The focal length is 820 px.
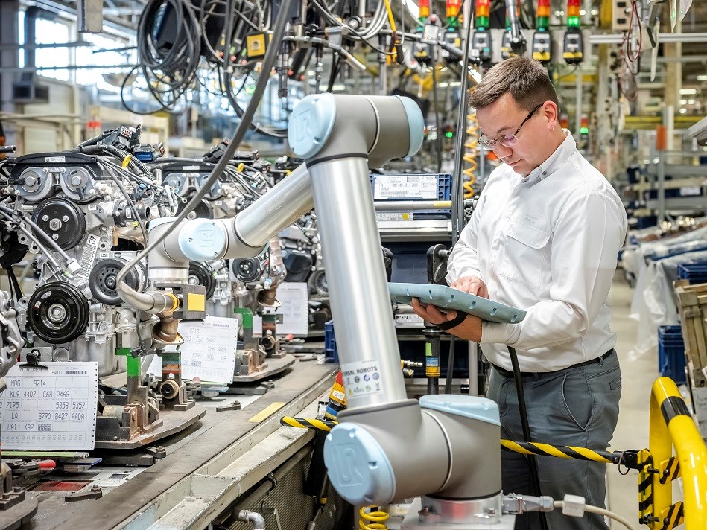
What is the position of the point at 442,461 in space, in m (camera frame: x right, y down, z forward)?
(0.14, 0.31, 1.30)

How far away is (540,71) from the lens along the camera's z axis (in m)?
2.12

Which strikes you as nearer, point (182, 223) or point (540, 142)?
point (182, 223)

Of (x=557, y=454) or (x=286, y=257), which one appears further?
(x=286, y=257)

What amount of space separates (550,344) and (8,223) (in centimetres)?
196

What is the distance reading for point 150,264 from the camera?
1.98 m

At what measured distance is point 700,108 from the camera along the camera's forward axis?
63.9 ft

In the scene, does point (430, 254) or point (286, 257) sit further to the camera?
point (286, 257)

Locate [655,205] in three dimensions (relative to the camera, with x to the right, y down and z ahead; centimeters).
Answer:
(468, -92, 1275)

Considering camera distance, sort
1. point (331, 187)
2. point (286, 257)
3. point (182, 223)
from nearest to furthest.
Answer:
point (331, 187) < point (182, 223) < point (286, 257)

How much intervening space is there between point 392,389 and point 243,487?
1.54 m

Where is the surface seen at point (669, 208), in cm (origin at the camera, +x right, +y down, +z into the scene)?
(484, -87, 1262)

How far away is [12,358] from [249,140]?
16634mm

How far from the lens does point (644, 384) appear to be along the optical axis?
713 centimetres

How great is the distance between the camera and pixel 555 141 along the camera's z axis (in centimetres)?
221

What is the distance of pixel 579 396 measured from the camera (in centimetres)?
221

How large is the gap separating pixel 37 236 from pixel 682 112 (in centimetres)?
1979

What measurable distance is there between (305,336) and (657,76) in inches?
590

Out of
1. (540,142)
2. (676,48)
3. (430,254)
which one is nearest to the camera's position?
(540,142)

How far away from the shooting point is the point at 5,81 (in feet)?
35.3

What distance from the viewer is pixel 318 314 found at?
591 centimetres

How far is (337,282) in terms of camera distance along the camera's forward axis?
49.8 inches

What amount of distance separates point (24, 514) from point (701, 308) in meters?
3.68
